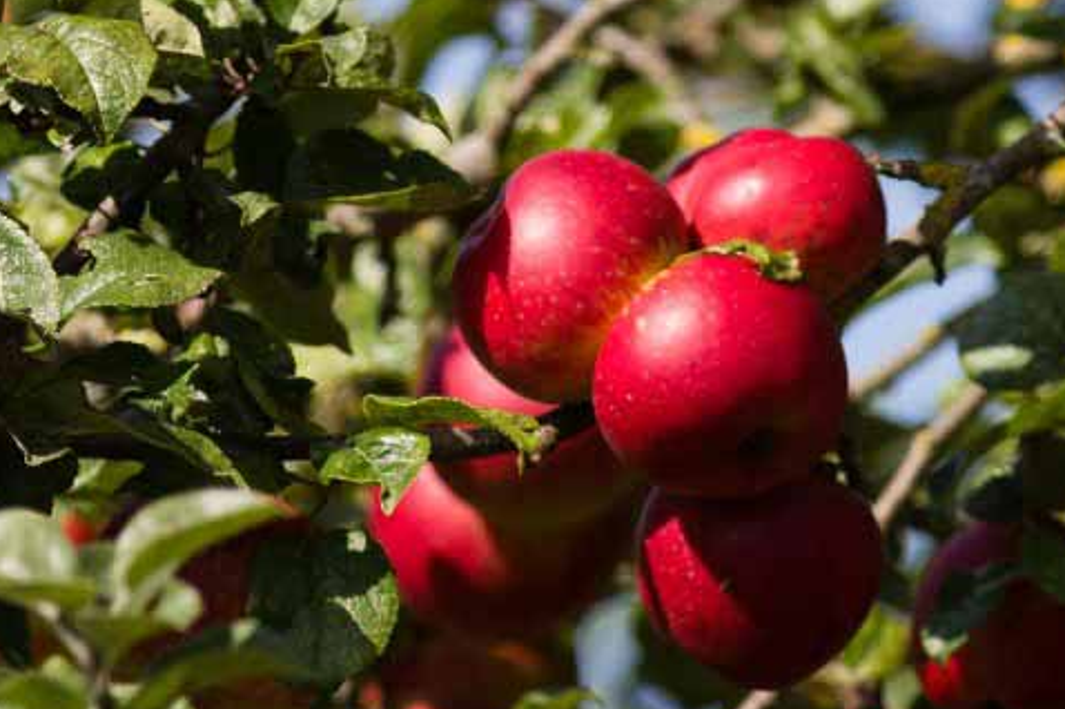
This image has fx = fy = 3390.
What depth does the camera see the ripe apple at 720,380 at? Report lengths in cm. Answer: 85.9
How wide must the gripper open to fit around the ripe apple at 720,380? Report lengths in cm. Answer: 6.5
